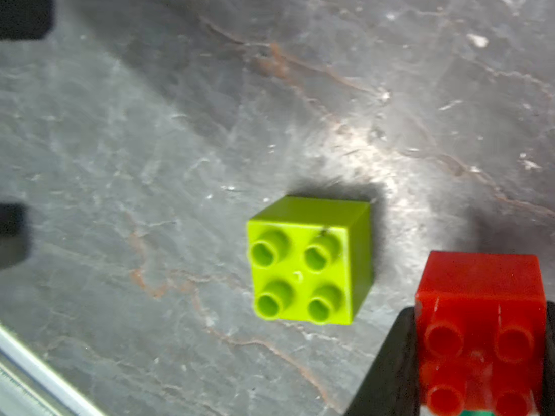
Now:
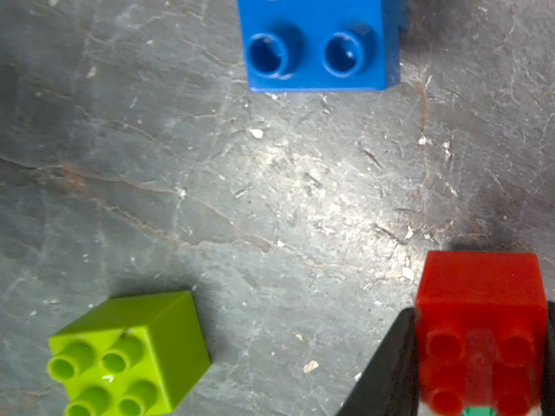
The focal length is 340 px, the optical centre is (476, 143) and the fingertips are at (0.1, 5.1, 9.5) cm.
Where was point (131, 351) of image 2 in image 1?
[331, 251]
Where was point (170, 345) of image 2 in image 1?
[355, 254]
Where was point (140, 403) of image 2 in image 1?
[330, 307]
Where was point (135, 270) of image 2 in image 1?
[317, 170]
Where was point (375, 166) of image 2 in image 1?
out of view
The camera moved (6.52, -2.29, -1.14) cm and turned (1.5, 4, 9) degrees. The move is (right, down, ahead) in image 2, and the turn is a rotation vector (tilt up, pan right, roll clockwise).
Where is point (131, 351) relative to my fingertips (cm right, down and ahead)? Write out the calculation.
Same point in image 1: (331, 251)
Lens distortion: small
Corrected for the turn = (331, 251) rotated by (-1.5, -4, -9) degrees = (321, 289)
Shift in x = 321 − 131 = 190 px
Pixels from centre = 321 − 476 = -155 px
Depth = (focal length × move right − pixels from centre × move ahead) ÷ shift = (340 × 6.52 − (-155) × (-1.14)) ÷ 190 = (2216.8 − 176.7) ÷ 190 = 2040.1 ÷ 190 = 10.7 cm
Right of the camera ≈ -10.9 cm
Down from the camera ≈ 6.2 cm
From the fingertips = (right, down, depth) − fingertips = (-10.9, 6.2, 10.7) − (0.1, 5.1, 9.5) = (-11.0, 1.1, 1.2) cm
Between the fingers? no
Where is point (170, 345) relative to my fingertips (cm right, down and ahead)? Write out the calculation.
Same point in image 1: (355, 254)
Lens distortion: small
Corrected for the turn = (355, 254) rotated by (-1.5, -4, -9) degrees = (347, 287)
Shift in x = 347 − 170 = 177 px
Pixels from centre = 347 − 476 = -129 px
Depth = (focal length × move right − pixels from centre × move ahead) ÷ shift = (340 × 6.52 − (-129) × (-1.14)) ÷ 177 = (2216.8 − 147.06) ÷ 177 = 2069.74 ÷ 177 = 11.7 cm
Right of the camera ≈ -10.6 cm
Down from the camera ≈ 6.5 cm
From the fingertips = (right, down, depth) − fingertips = (-10.6, 6.5, 11.7) − (0.1, 5.1, 9.5) = (-10.7, 1.4, 2.2) cm
Between the fingers? no
